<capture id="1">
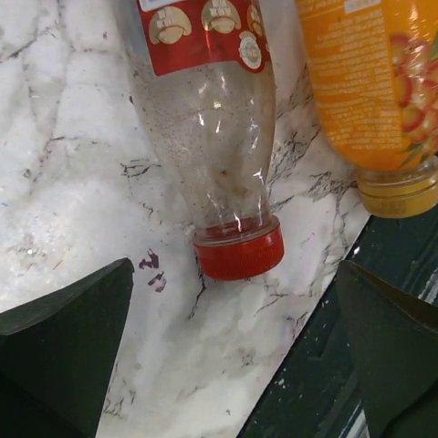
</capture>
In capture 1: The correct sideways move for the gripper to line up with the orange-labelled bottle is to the right.
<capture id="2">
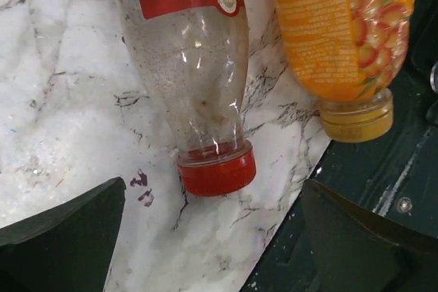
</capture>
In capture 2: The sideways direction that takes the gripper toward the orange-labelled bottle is right.
